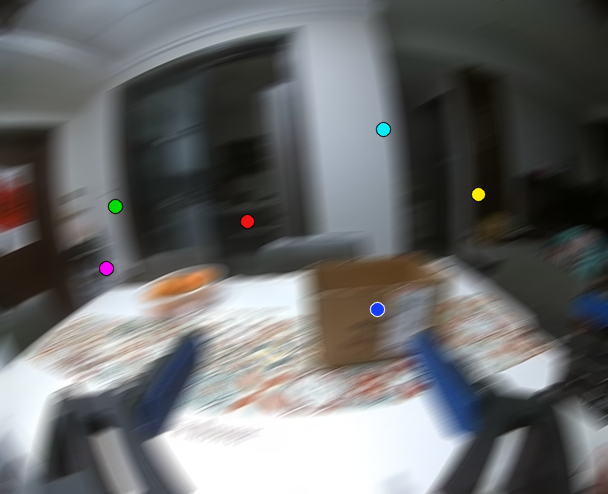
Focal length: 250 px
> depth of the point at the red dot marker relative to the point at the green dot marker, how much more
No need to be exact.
around 1.9 m
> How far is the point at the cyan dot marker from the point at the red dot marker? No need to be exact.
around 2.5 m
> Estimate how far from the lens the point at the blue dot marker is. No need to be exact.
around 0.4 m
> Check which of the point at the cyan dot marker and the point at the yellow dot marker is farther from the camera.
the point at the yellow dot marker
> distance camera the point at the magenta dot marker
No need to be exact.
around 1.6 m
